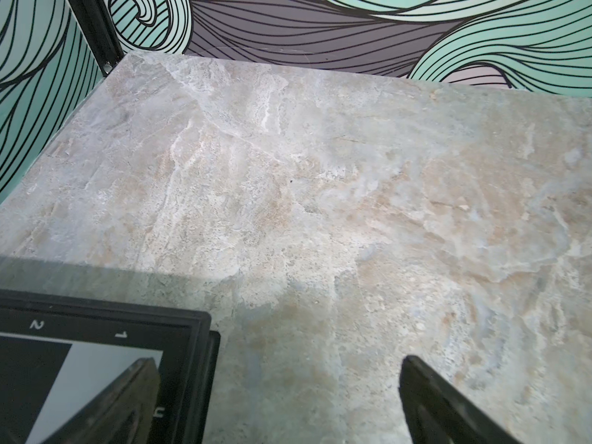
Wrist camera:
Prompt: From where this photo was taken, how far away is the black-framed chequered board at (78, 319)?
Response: about 4.2 inches

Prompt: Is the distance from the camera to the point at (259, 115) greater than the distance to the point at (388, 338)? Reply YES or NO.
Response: YES

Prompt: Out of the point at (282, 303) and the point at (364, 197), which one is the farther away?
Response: the point at (364, 197)

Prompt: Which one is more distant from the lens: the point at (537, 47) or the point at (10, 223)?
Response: the point at (537, 47)

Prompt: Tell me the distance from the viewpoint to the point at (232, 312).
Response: about 6.2 inches

